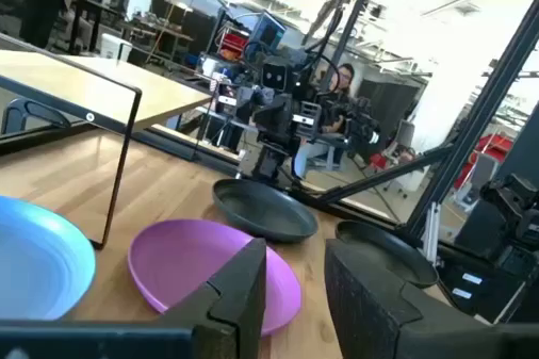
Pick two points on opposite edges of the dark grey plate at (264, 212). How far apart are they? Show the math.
Actual span ≈ 19.4 cm
Edges: (213, 189), (313, 234)
Span in the image = sqrt((313 - 213)^2 + (234 - 189)^2) = 110 px
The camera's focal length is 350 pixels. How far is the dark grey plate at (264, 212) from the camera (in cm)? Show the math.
Distance from the camera = focal length * actual span / span in the image = 350 * 19.4 / 110 = 61.7 cm
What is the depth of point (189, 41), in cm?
467.1
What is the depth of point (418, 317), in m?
0.060
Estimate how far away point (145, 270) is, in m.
0.360
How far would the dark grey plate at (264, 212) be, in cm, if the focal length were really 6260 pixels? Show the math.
Distance from the camera = focal length * actual span / span in the image = 6260 * 19.4 / 110 = 1104.0 cm
